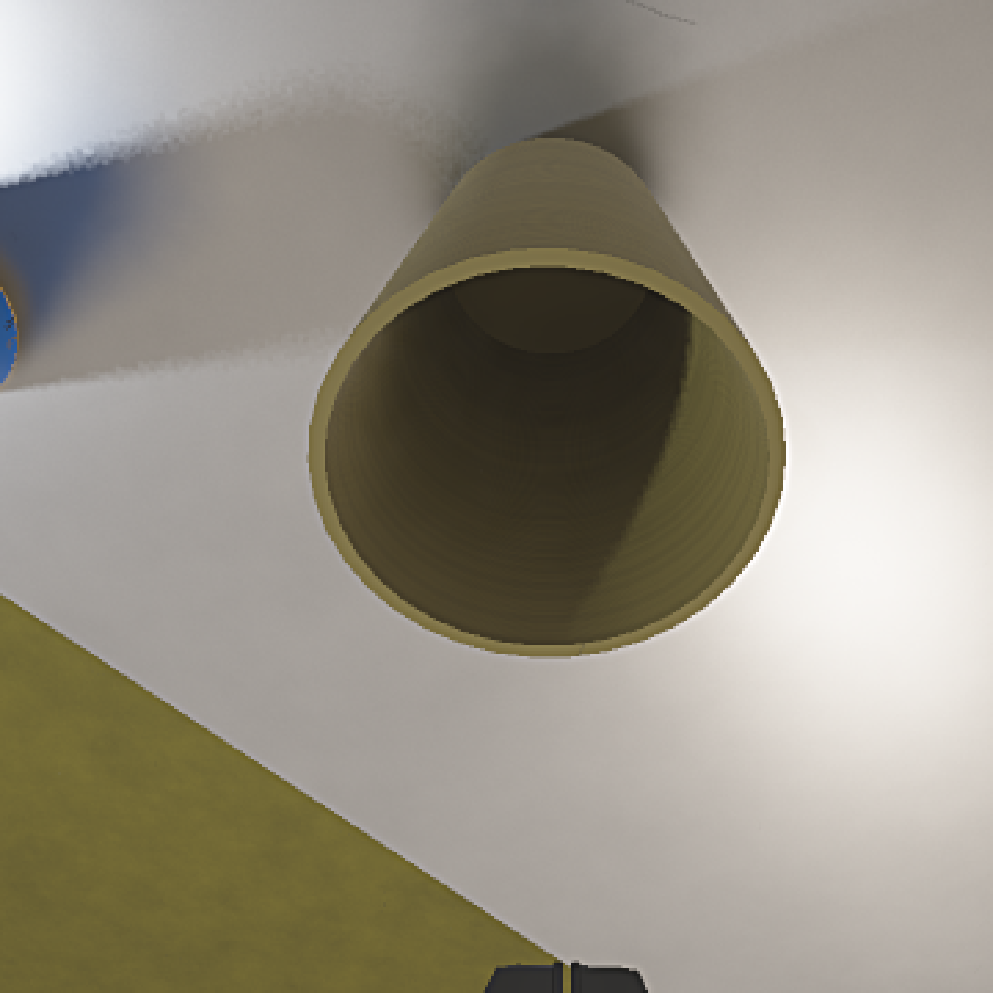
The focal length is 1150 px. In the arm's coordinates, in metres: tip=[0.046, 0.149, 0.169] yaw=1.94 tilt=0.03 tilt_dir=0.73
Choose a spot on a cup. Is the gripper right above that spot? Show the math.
Cup: pixel (547, 417)
Where the gripper would land: (563, 246)
Error right in the picture ≈ -0.004 m
Error up in the picture ≈ -0.034 m
Picture right, in the arm's axes = (cos(yaw), sin(yaw)) = (cos(1.94), sin(1.94)) = (-0.361, 0.933)
Picture up, in the arm's axes = (-sin(yaw), cos(yaw)) = (-0.933, -0.361)
Move = error right × picture right + error up × picture up = -0.004 × (-0.361, 0.933) + (-0.034) × (-0.933, -0.361) = (0.033, 0.009) m
Goal = tip + move = (0.046, 0.149) + (0.033, 0.009) = (0.079, 0.158) m
Distance to move = √(0.033² + 0.009²) = 0.034 m
Lined up (within 0.02 m)? 0.034 ≥ 0.02, so no
